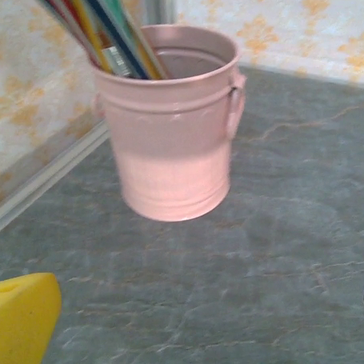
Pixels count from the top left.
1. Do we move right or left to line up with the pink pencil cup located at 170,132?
Confirmed: left.
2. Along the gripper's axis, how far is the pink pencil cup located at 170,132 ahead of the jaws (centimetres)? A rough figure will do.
That'd be 11 centimetres.
